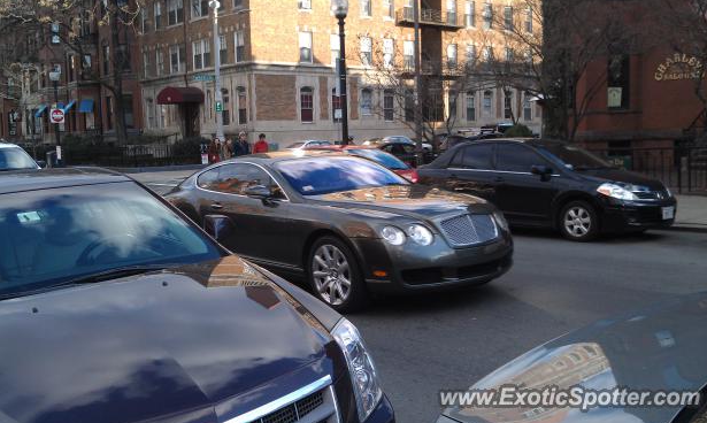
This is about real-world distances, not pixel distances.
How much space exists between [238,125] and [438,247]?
37.3 metres

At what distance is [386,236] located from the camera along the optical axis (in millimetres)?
6219

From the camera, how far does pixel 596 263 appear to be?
867 centimetres

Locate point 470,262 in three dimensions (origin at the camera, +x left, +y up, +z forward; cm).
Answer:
(-112, -49, 634)

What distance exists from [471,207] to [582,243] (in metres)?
4.33

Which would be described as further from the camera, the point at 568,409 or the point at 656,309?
the point at 656,309

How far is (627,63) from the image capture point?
2225cm

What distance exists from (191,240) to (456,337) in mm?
2739

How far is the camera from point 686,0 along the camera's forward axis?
47.1ft

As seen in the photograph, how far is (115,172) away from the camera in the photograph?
4.38 metres

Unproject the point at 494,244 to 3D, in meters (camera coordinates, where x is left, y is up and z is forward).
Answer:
(-1.41, -0.33, 6.63)

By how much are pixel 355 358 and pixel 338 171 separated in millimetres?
4876

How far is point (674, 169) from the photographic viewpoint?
19773 mm

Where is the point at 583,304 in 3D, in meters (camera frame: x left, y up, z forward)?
(-2.29, -0.92, 6.63)

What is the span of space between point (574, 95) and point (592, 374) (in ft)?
54.1

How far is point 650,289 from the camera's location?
7177 millimetres

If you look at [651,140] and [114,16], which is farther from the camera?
[114,16]

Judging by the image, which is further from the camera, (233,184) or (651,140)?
(651,140)

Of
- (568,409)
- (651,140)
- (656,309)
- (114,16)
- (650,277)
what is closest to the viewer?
(568,409)

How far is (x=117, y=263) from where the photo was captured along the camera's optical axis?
3533mm

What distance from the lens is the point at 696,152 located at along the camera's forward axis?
1658 cm

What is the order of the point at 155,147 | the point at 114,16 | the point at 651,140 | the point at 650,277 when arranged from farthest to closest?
the point at 114,16, the point at 155,147, the point at 651,140, the point at 650,277

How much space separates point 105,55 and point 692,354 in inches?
2228
